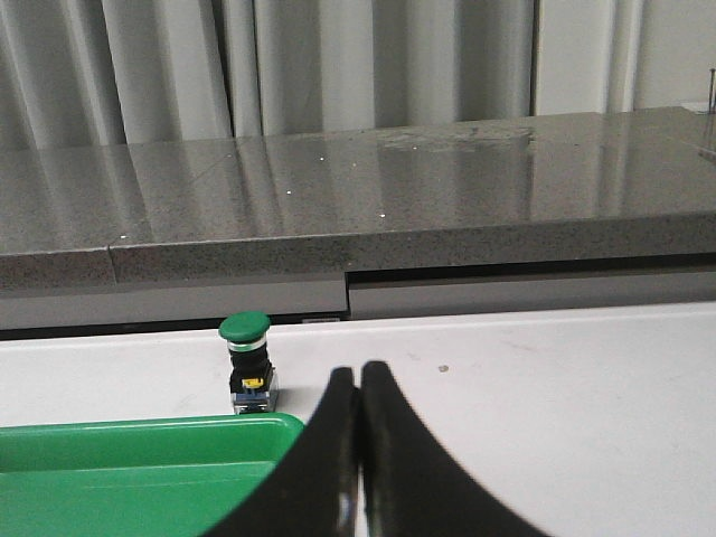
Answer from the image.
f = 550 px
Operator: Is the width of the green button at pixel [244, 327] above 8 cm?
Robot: Nope.
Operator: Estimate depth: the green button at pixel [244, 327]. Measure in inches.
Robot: 16.2 in.
